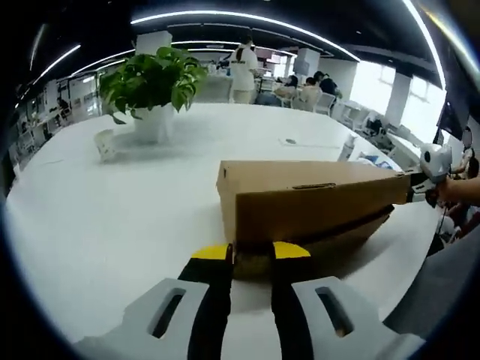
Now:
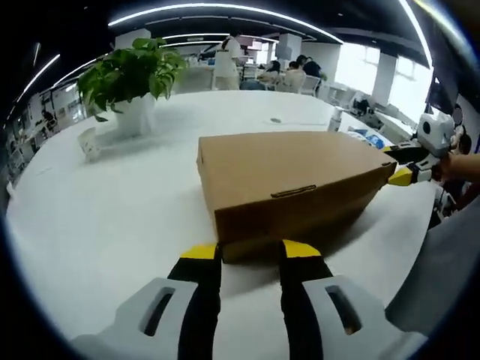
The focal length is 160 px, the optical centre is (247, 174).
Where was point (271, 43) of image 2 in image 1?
[289, 56]
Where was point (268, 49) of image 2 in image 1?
[286, 63]
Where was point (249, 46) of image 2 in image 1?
[268, 59]
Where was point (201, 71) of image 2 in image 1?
[219, 81]
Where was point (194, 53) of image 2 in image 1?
[213, 60]
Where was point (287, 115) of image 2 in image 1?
[302, 135]
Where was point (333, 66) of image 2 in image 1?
[349, 84]
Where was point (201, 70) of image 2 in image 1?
[219, 80]
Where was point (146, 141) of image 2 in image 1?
[163, 150]
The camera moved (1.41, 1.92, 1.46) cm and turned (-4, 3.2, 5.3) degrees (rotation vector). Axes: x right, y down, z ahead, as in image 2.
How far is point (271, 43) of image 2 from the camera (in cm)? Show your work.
Match in image 1: (289, 56)
Lens distortion: too large to triangulate
Depth ≈ 490.6 cm
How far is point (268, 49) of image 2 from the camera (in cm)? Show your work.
Match in image 1: (286, 63)
Lens distortion: too large to triangulate
Depth ≈ 501.6 cm
